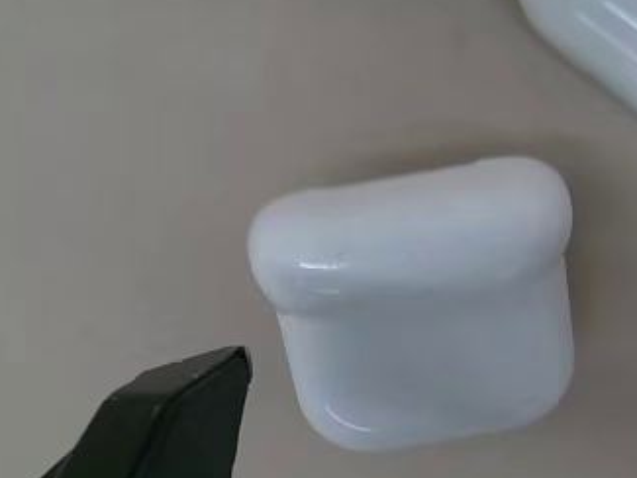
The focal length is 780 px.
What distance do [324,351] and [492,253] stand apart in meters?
0.03

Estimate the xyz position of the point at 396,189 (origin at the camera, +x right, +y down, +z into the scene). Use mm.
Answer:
(11, -7, 109)

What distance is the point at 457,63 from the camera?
122 mm

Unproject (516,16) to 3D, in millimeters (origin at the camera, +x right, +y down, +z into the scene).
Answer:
(31, -34, 120)

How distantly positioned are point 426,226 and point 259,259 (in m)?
0.03

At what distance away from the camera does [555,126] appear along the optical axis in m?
0.12

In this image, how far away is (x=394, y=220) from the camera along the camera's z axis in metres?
0.11

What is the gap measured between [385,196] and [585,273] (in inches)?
1.59

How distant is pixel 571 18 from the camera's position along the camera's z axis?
10.8 centimetres

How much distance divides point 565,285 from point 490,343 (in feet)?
0.05

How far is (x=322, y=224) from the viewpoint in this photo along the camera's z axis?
0.11m

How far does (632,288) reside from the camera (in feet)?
0.41

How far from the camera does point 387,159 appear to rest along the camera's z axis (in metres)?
0.13

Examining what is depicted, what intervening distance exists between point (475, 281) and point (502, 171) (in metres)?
0.02

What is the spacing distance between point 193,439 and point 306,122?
6.1 cm

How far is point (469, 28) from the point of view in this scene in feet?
0.40

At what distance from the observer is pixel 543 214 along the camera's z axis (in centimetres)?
10.5

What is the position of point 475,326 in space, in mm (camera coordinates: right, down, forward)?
(23, 13, 113)
